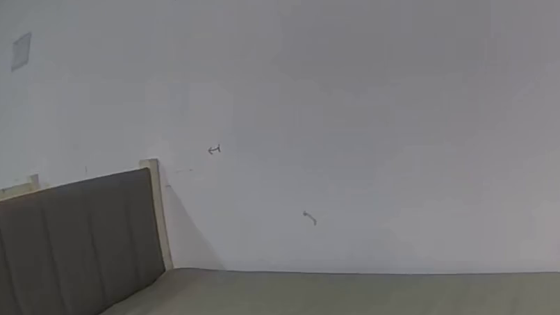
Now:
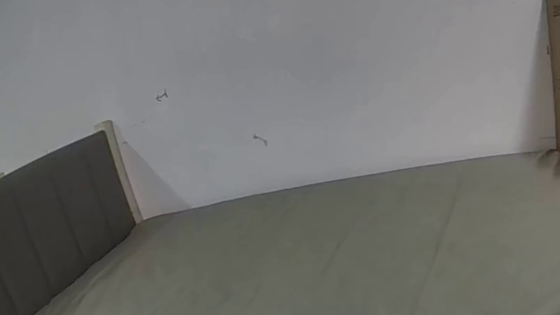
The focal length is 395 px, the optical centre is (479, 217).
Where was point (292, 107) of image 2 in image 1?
[349, 191]
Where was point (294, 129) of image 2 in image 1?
[348, 214]
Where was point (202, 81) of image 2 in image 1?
[259, 143]
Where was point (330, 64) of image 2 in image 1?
[395, 154]
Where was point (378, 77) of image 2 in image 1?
[442, 176]
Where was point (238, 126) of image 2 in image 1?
[289, 199]
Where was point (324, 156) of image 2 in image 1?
[374, 247]
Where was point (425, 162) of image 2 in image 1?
[477, 269]
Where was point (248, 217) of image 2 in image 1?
[288, 299]
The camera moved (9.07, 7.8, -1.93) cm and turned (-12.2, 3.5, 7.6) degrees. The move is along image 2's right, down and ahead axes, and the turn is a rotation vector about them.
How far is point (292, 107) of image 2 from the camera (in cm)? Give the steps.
Match in image 1: (349, 191)
Lens distortion: too large to triangulate
Depth by eye ≈ 108.1 cm
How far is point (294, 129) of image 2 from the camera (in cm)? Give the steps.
Match in image 1: (348, 214)
Lens distortion: too large to triangulate
Depth by eye ≈ 111.0 cm
